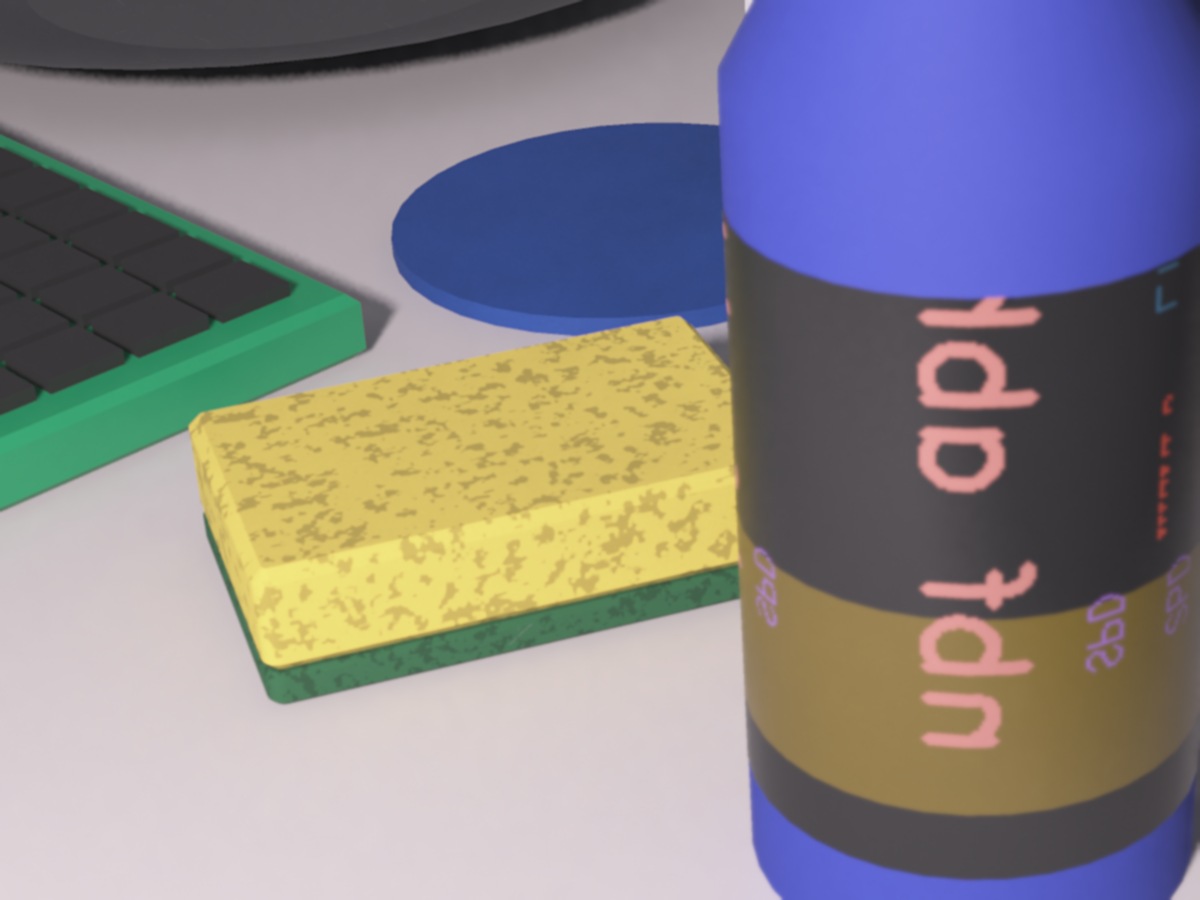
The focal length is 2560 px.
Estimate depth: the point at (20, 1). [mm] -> ~697mm
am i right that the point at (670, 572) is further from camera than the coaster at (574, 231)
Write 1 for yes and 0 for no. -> 0
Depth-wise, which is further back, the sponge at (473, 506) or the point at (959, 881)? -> the sponge at (473, 506)
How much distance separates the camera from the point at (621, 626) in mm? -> ~412mm
